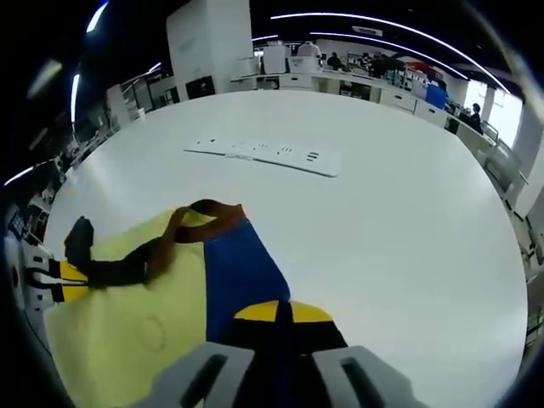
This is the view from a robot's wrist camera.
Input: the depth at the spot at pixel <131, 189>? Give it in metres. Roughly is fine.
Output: 0.24 metres
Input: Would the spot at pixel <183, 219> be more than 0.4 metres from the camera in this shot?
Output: no
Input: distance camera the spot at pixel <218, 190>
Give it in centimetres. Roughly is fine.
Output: 21 centimetres
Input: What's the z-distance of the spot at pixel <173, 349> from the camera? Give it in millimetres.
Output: 90 millimetres
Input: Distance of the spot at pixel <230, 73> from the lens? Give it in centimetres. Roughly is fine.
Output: 171 centimetres
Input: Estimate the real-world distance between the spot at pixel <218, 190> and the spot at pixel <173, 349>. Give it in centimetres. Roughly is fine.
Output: 18 centimetres
